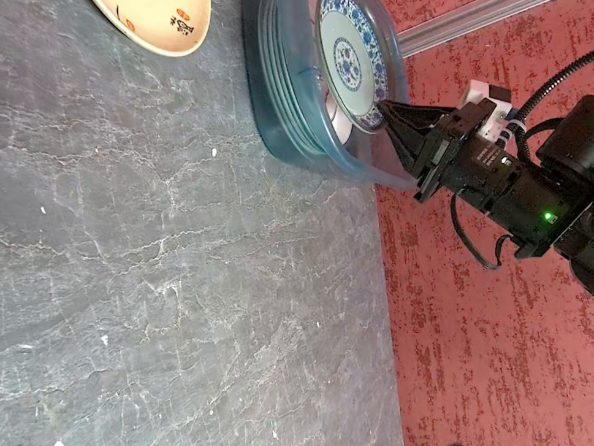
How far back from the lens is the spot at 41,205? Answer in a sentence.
Looking through the camera, the spot at 41,205 is about 21.3 cm away.

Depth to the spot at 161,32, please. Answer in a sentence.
In this image, the depth of the spot at 161,32 is roughly 31.6 cm.

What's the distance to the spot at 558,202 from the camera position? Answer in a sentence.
The camera sees the spot at 558,202 at a depth of 39.9 cm.

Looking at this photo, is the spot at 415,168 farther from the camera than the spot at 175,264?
yes

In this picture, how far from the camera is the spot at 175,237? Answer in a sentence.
The estimated depth of the spot at 175,237 from the camera is 30.3 cm.

